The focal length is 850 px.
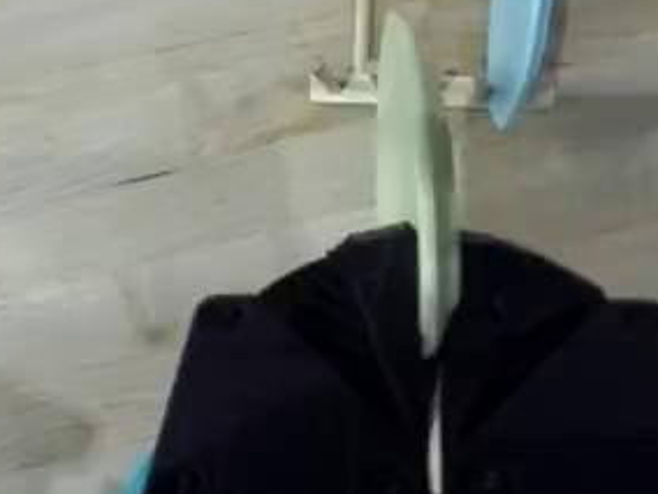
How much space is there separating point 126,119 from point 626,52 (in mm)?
270

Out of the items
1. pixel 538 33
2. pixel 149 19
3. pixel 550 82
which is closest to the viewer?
pixel 538 33

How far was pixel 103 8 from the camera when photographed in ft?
1.549

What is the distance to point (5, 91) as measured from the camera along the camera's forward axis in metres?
0.482

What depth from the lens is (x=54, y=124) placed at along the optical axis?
1.567ft

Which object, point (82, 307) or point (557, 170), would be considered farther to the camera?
point (82, 307)

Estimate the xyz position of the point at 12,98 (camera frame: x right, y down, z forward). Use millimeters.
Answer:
(-171, -82, 482)

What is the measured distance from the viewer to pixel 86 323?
1.561 ft

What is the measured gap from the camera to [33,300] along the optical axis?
1.577ft

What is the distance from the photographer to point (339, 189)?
1.479 feet

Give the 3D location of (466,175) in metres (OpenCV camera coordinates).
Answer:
(0.073, -0.038, 0.439)

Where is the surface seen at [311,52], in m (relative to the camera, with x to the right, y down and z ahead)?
(-0.009, -0.105, 0.452)

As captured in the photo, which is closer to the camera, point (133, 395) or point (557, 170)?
point (557, 170)

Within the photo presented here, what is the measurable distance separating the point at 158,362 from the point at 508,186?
208 millimetres

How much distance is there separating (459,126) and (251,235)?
0.125 meters

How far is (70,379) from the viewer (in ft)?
1.568

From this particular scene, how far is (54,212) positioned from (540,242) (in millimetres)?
262

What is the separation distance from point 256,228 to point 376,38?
119 mm

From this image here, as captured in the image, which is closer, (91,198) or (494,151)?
(494,151)

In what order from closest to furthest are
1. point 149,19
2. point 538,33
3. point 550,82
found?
point 538,33, point 550,82, point 149,19

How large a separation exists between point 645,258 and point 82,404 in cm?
30.7

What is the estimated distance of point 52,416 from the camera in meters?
0.480

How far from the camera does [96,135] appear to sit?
474 mm
